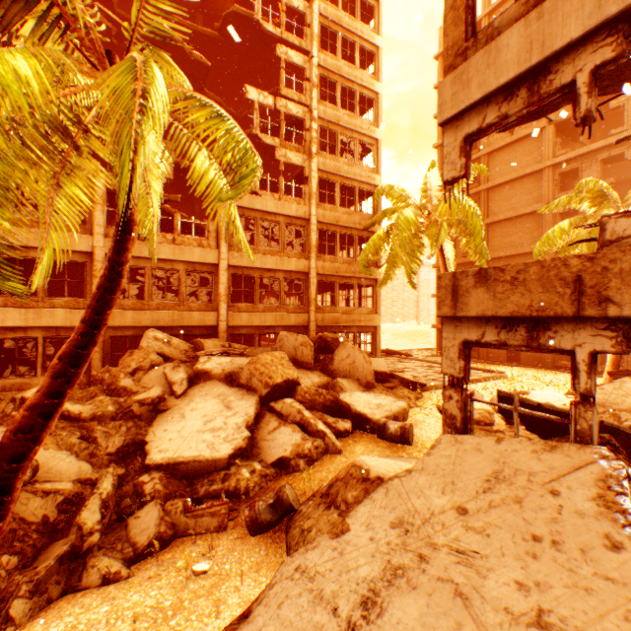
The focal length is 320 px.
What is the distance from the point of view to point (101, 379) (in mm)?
10016

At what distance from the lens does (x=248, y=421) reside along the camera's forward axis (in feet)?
27.2

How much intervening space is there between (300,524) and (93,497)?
360 centimetres

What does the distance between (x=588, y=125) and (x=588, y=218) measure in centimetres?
1655

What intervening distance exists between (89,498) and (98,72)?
641 cm

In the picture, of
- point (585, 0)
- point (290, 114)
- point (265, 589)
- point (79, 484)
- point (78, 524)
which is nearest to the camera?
point (265, 589)

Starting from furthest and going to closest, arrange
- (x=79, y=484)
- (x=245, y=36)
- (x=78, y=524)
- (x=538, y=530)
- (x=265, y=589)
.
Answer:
1. (x=245, y=36)
2. (x=79, y=484)
3. (x=78, y=524)
4. (x=265, y=589)
5. (x=538, y=530)

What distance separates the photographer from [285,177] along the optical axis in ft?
87.7

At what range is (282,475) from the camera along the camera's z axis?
7.34 metres

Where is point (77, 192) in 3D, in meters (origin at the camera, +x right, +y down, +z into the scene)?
(-3.73, -1.92, 4.94)

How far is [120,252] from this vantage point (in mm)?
3801

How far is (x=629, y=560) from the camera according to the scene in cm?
200

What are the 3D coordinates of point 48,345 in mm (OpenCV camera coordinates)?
(-15255, 1720, 18047)

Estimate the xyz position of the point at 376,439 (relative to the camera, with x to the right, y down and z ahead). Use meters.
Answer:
(1.62, 3.30, 8.42)

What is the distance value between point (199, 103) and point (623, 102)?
28782 mm

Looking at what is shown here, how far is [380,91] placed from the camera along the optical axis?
20.5m

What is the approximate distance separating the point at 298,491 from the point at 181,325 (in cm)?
1025

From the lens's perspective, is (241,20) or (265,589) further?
(241,20)

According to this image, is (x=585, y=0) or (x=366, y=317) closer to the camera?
(x=585, y=0)

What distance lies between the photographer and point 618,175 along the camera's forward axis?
91.6 feet

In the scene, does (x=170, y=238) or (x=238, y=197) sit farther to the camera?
(x=170, y=238)

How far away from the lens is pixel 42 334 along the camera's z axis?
12.1 m

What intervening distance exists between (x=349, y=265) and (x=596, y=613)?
1806 cm
